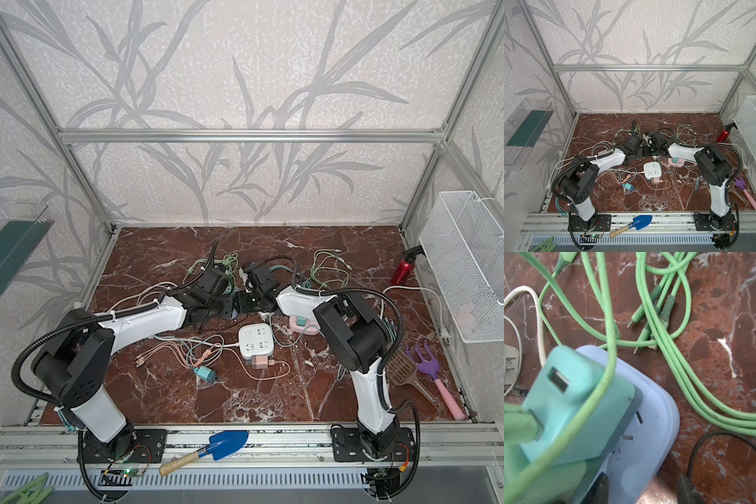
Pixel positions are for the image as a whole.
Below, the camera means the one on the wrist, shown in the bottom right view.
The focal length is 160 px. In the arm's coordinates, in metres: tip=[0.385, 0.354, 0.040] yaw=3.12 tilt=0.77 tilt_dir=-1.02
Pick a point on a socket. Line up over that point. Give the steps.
Socket: pixel (641, 443)
Where the gripper would land: (639, 481)
Gap right in the image ≈ 0.004 m
Gap up in the image ≈ 0.021 m
Image right, in the arm's axes = (cos(yaw), sin(yaw)) = (cos(3.12), sin(3.12)) = (-1.000, 0.022)
Image up, in the arm's axes = (-sin(yaw), cos(yaw)) = (-0.022, -1.000)
Move = gap right × image right + gap up × image up = 0.004 × (-1.000, 0.022) + 0.021 × (-0.022, -1.000) = (-0.004, -0.021) m
Goal = tip + move = (0.385, 0.354) + (-0.004, -0.021) = (0.381, 0.333) m
Distance to move = √((-0.004)² + (-0.021)²) = 0.021 m
Lined up before moving (within 0.02 m)? 0.021 ≥ 0.02, so no
